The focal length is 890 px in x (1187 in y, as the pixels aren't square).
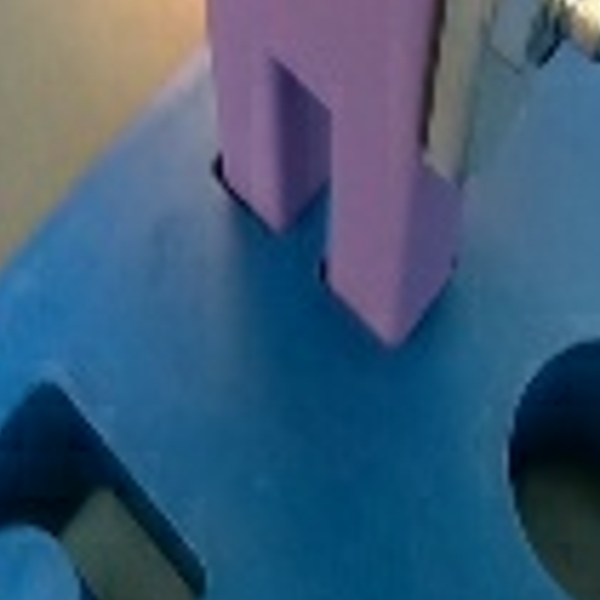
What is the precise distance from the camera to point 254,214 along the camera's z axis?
19.8 centimetres

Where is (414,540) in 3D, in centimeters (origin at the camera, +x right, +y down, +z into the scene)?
(2.1, 3.3, 17.0)

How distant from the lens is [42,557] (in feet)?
0.569

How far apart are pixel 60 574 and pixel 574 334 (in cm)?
10.7

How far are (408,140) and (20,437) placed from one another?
0.330 feet

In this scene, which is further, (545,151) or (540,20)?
(545,151)

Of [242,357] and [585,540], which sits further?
[585,540]

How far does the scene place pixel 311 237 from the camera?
19.5cm

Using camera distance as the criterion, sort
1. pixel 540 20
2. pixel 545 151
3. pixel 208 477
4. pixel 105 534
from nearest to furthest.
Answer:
1. pixel 540 20
2. pixel 208 477
3. pixel 545 151
4. pixel 105 534

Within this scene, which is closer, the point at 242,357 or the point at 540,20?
the point at 540,20

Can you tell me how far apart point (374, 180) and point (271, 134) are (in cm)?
2.9

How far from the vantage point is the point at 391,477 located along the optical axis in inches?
6.88

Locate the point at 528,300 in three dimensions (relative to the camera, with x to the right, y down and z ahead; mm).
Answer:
(47, 0, 186)

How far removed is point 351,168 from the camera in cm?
15.4

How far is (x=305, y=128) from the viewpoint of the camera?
17.8cm

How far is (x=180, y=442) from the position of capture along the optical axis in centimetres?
18.0

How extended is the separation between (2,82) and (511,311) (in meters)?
0.176

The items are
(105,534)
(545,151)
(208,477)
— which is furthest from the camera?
(105,534)

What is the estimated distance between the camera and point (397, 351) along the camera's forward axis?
184mm

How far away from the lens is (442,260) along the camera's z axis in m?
0.177

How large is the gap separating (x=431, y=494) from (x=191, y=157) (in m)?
0.079

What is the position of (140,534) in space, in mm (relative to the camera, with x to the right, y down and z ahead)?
(-39, 42, 220)

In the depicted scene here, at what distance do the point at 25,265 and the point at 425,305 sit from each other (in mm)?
88
